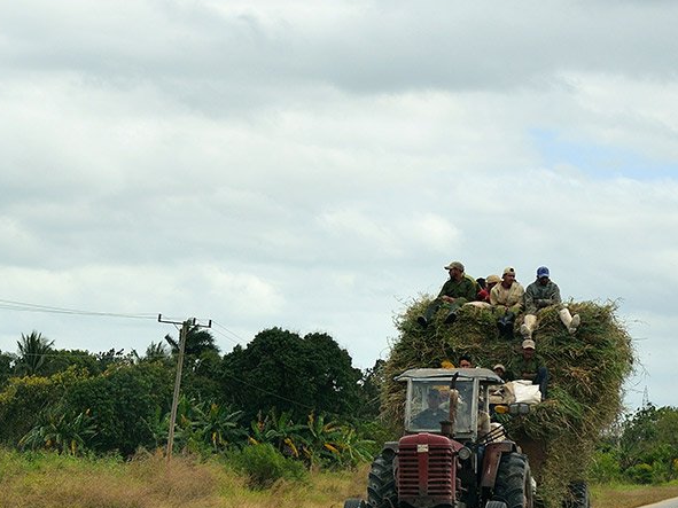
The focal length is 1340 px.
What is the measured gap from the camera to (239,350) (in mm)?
68411

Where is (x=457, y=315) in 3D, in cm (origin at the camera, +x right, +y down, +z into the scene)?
(180, 95, 2066)

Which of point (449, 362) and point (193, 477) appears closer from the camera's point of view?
point (449, 362)

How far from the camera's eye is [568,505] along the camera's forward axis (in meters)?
21.4

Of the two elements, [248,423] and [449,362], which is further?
[248,423]

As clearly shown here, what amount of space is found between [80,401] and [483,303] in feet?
161

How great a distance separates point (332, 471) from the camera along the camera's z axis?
58.9 metres

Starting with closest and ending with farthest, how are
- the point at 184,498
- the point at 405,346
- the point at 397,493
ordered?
the point at 397,493, the point at 405,346, the point at 184,498

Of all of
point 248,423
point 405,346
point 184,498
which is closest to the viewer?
point 405,346

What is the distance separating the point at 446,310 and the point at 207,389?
5122cm

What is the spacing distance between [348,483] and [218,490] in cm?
740

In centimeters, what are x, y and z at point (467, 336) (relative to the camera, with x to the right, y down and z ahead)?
(195, 126, 2058)

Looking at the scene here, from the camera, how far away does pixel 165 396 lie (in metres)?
70.8

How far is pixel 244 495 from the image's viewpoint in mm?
41444

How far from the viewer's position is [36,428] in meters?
70.5

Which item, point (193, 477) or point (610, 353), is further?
point (193, 477)

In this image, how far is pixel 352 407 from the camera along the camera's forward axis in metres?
69.2

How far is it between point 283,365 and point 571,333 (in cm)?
4637

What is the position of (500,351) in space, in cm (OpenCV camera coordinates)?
(244, 149, 2052)

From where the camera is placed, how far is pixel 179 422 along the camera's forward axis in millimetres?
62995

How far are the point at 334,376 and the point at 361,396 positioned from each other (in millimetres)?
3764

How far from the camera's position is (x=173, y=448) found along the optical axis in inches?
2393

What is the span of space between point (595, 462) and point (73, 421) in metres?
48.2
